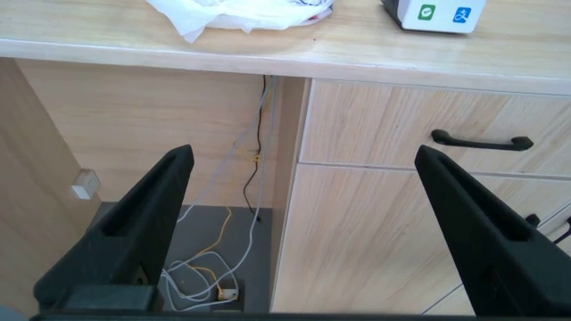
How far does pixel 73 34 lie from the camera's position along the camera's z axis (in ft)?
1.006

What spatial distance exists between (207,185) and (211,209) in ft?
0.406

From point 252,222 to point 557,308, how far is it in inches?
47.45

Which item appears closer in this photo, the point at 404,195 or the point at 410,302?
the point at 404,195

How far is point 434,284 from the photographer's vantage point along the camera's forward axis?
0.742m

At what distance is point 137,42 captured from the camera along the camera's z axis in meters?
0.303

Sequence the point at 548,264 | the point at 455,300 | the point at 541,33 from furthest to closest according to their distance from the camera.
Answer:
1. the point at 455,300
2. the point at 541,33
3. the point at 548,264

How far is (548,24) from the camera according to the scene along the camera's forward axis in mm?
395

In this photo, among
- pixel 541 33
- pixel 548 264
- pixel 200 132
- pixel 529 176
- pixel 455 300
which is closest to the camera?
pixel 548 264

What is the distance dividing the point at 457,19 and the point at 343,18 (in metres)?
0.135

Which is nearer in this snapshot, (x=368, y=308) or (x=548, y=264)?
(x=548, y=264)

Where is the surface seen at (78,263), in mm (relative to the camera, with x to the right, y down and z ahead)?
(-51, 24, 72)

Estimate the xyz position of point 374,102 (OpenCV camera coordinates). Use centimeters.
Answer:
(10.3, -7.5, 33.8)

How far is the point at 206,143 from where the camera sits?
1029mm

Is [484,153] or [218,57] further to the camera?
[484,153]

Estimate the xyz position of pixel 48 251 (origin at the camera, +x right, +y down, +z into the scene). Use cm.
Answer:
(-79.8, 28.6, 99.0)

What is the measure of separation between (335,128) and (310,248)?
31.4cm

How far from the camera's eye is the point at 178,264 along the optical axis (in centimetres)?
111.8

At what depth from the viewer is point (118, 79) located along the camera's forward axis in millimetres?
862

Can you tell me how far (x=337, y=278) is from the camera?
27.78 inches

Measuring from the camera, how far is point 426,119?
0.361 m

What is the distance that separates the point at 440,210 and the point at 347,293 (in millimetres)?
746

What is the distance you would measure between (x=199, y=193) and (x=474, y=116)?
1074 mm
